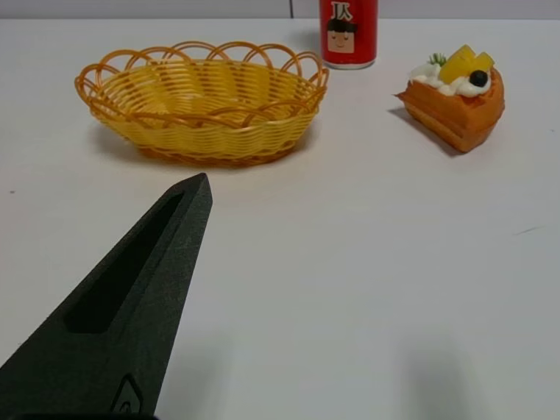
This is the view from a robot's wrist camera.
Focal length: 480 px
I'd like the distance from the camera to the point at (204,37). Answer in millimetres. 590 millimetres.
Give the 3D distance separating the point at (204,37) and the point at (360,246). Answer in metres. 0.411 metres.
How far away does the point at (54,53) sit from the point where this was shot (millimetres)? 579 millimetres.
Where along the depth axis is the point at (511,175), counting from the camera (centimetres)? 31.5 centimetres.
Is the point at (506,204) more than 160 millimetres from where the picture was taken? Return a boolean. True
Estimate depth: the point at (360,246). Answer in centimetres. 27.6 centimetres.
